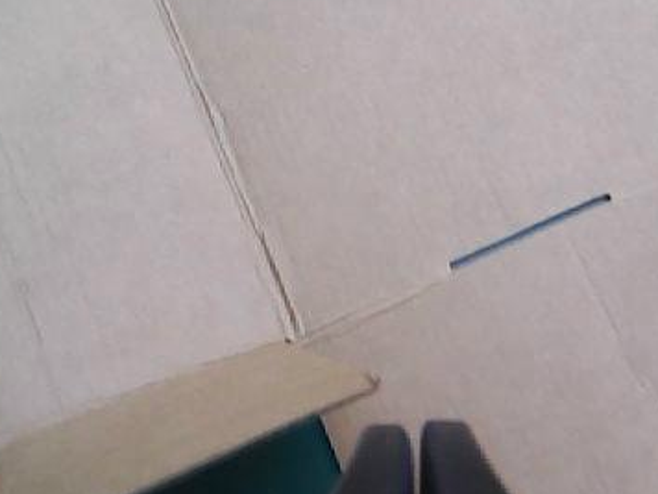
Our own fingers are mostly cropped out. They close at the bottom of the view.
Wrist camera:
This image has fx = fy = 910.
how much further forward from the gripper tips to the box at column 470, row 93
21.6 centimetres
Which way, and how far, should the hand shift sideways to be centered on the box at column 470, row 93?
right by 2.2 centimetres
Tell me the up/down offset of the box at column 470, row 93 relative to the end effector's line of sight in the wrist image.
up by 1.0 centimetres
